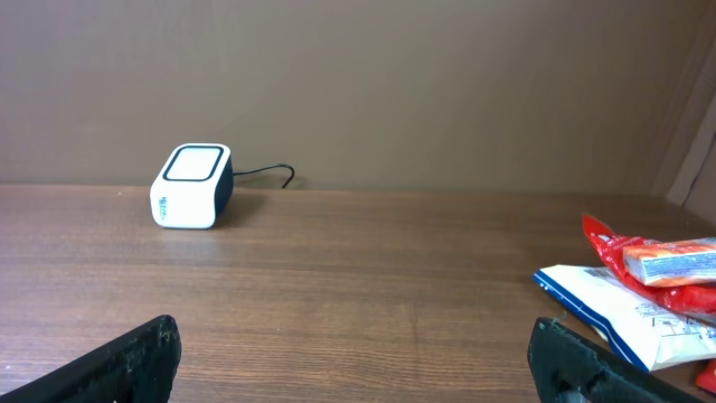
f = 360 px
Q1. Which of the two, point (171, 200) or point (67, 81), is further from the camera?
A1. point (67, 81)

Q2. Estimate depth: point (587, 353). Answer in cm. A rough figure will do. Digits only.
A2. 7

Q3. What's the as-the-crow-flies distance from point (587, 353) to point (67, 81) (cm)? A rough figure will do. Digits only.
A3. 75

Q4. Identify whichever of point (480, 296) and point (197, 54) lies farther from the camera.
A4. point (197, 54)

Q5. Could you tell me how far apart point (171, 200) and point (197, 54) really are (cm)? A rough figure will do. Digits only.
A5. 24

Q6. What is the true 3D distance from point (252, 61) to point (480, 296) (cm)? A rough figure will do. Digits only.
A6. 47

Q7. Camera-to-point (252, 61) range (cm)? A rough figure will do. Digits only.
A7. 56

